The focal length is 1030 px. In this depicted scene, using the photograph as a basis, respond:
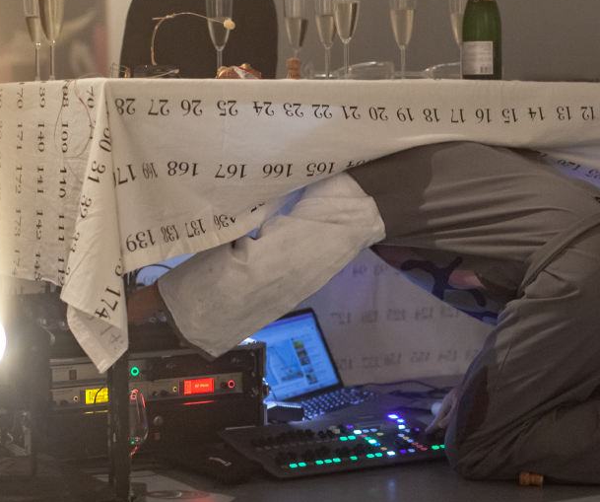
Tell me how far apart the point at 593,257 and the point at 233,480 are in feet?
2.46

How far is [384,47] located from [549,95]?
1113 mm

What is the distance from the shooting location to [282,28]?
2.75 meters

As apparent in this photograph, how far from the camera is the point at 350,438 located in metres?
2.05

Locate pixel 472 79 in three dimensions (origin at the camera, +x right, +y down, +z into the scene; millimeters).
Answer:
(336, -335, 2004)

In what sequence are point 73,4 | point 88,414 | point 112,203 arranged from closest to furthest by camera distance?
point 112,203
point 88,414
point 73,4

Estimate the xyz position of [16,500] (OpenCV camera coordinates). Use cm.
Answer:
(-46, 41, 171)

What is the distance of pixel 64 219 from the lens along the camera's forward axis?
5.61 feet

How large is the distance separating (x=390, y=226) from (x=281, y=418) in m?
0.71

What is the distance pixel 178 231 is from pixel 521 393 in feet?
2.20

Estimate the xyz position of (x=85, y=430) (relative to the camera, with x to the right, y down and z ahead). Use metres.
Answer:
(-0.40, 0.33, 1.95)

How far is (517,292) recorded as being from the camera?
188 centimetres

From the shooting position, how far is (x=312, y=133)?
1.70 meters

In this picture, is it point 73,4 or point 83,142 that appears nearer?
point 83,142

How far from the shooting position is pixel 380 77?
2333 millimetres

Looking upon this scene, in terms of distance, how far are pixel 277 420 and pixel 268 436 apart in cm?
30

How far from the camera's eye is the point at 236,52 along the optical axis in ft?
8.95

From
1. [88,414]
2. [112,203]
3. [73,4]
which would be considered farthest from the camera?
[73,4]

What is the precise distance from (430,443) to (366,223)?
20.6 inches

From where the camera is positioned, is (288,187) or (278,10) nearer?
(288,187)

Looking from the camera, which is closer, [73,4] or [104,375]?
[104,375]

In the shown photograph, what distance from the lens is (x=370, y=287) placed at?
2.89m

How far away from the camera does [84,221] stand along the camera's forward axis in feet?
5.07
